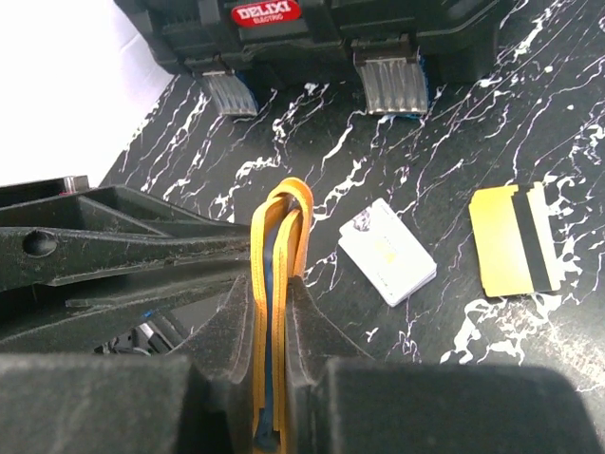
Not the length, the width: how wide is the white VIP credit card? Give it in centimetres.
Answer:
5.9 centimetres
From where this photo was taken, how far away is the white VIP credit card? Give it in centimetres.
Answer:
40.3 centimetres
